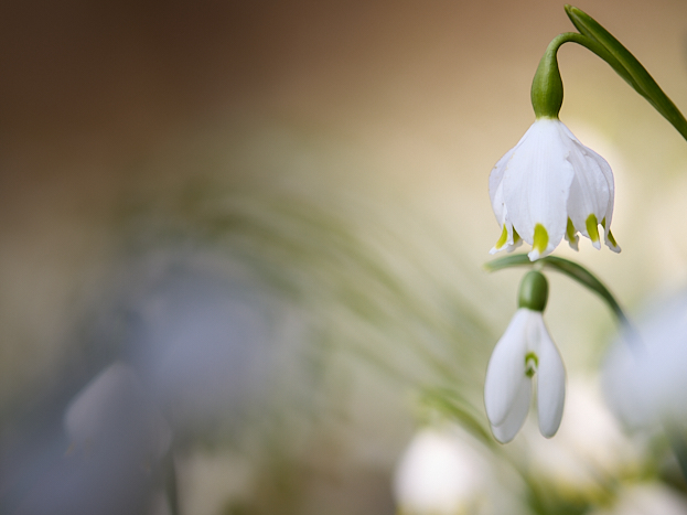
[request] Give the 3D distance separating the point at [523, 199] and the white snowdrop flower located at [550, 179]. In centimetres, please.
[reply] They're about 0.5 centimetres apart.
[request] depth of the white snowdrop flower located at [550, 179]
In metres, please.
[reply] Looks like 0.120 metres.
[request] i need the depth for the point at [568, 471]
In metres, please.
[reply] Maybe 0.230 metres.
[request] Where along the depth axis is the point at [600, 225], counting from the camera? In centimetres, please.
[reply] Close to 12.6 centimetres.
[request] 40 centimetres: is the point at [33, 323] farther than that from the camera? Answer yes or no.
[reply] No
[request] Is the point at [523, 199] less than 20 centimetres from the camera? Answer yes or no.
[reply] Yes
